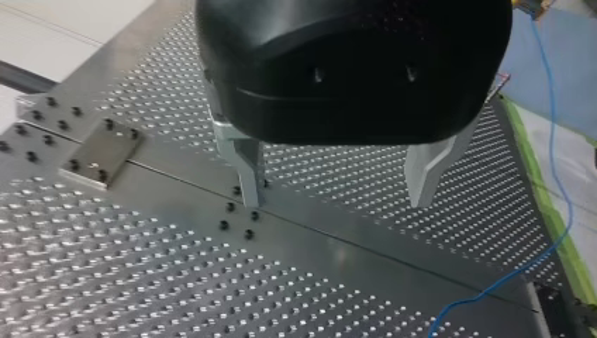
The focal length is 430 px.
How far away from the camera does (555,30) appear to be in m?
1.385

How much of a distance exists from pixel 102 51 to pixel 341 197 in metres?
0.400

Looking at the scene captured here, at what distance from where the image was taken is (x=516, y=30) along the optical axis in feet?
4.517

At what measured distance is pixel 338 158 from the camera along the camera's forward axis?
2.162ft

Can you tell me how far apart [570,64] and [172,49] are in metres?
1.235

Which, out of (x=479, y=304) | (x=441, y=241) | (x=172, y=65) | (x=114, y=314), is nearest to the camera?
(x=114, y=314)

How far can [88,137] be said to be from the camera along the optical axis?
49.3cm

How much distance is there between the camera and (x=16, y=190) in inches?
16.48

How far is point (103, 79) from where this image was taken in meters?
0.575

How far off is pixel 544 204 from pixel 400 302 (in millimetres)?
462

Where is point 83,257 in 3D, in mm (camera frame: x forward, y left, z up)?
(399, 204, -69)

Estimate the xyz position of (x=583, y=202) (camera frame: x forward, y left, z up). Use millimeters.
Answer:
(888, -580, -41)

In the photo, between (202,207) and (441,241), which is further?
(441,241)

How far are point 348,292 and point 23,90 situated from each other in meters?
0.469

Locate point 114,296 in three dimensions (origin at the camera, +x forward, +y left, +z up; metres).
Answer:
(0.384, 0.168, -0.102)

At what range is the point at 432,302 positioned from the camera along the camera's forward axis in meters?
0.526

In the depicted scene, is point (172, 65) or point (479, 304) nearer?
point (479, 304)

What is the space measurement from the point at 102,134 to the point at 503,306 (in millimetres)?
551

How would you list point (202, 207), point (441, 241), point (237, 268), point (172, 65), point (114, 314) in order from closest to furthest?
point (114, 314) → point (237, 268) → point (202, 207) → point (441, 241) → point (172, 65)

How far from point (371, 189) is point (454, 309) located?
199mm

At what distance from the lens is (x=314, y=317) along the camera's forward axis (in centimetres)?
44.7

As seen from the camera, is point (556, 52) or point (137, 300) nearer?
point (137, 300)

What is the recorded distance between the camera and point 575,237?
2.526ft
